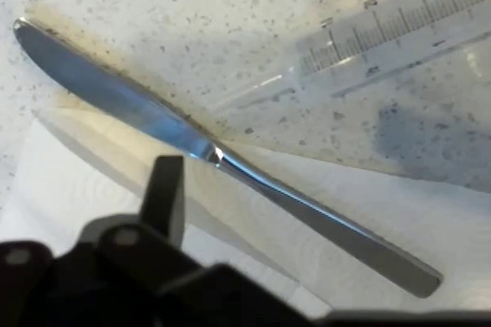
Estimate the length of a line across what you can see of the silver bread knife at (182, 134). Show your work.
Actual size ≈ 22.6 cm
Endpoints: (15, 33), (436, 289)
Size in the image = sqrt((436 - 15)^2 + (289 - 33)^2) = 493 px
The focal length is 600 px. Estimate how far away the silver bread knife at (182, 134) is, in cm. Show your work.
Distance from the camera = focal length * actual size / size in the image = 600 * 22.6 / 493 = 27.5 cm
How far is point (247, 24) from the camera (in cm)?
25.3
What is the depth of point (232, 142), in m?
0.27
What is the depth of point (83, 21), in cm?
26.6
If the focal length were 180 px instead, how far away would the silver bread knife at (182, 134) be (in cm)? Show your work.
Distance from the camera = focal length * actual size / size in the image = 180 * 22.6 / 493 = 8.3 cm
